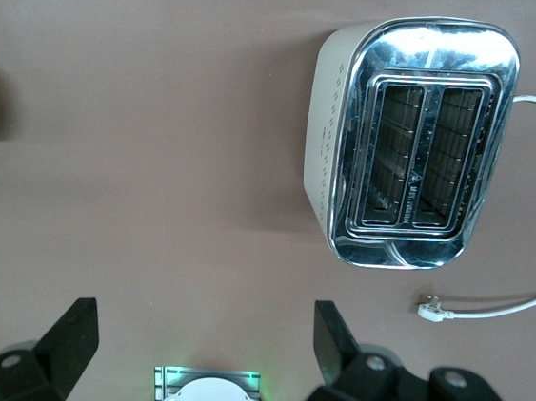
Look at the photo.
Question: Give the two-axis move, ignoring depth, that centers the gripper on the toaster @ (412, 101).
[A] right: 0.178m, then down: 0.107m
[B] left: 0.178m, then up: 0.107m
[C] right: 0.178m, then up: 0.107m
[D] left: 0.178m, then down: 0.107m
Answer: [C]

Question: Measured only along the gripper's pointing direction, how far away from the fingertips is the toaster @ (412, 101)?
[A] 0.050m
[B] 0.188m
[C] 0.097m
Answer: [B]

